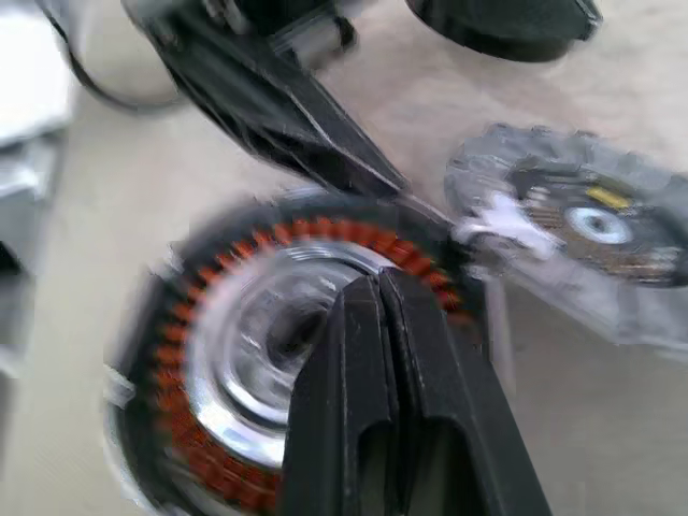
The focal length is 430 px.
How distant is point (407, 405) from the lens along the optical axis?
0.188 ft

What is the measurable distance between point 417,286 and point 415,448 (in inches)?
1.19

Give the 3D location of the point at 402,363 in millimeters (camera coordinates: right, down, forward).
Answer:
(9, 16, 62)

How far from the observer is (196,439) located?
9.1 centimetres

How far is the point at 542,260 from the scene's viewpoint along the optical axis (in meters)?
0.094

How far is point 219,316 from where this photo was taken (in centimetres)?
10.3

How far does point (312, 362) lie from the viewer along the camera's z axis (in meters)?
0.068

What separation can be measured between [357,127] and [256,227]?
37 millimetres

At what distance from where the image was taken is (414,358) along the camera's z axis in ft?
0.200

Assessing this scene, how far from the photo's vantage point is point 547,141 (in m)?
0.127

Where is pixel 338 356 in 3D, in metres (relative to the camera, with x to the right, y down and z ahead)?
(0.000, 0.015, 0.063)

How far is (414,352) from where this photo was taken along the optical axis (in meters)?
0.062

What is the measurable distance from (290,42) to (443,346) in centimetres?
9.8

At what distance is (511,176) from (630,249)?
0.035 m

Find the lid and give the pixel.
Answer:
[581, 230]
